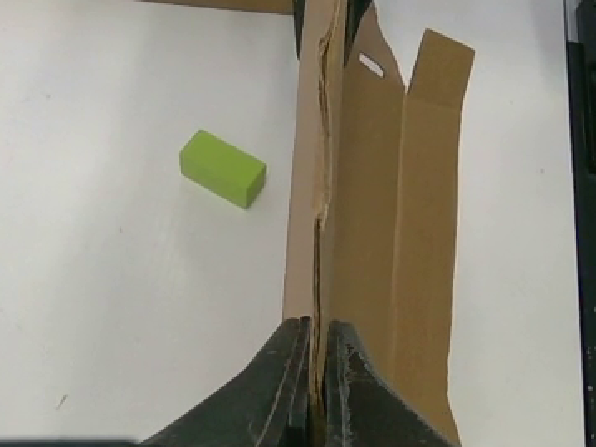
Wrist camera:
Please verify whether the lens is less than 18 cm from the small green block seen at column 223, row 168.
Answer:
No.
